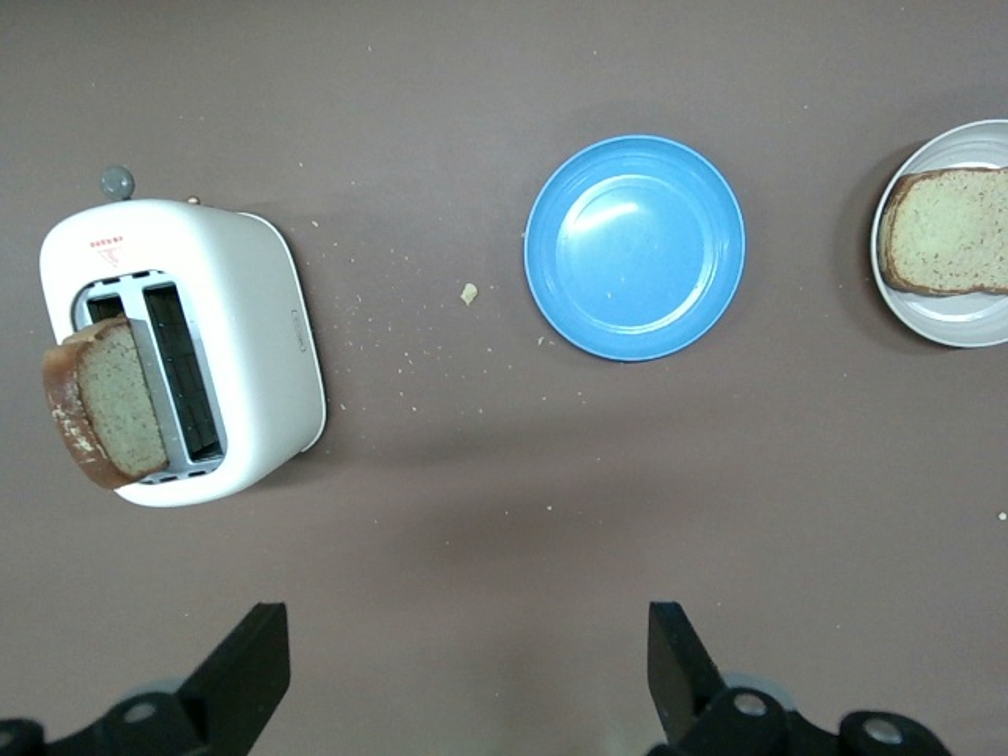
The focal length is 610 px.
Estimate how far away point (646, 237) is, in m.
0.562
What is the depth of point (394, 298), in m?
0.583
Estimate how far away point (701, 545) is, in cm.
61.9
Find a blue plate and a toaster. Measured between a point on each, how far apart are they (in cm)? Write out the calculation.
Blue plate: at (635, 235), depth ~ 56.2 cm
Toaster: at (200, 276), depth ~ 42.3 cm
Gap across the image ~ 33.7 cm
Depth gap = 56.2 - 42.3 = 13.9 cm
Distance = sqrt(gap across the image**2 + depth gap**2) = sqrt(33.7**2 + 13.9**2) = 36.5 cm
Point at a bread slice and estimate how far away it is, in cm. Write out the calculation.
Position in the image: (92, 377)
Edges: (80, 331), (123, 484)
Span in the image = sqrt((123 - 80)**2 + (484 - 331)**2) = 159 px
True span ~ 10.2 cm
Depth = focal length * true span / span in the image = 610 * 10.2 / 159 = 39.1 cm
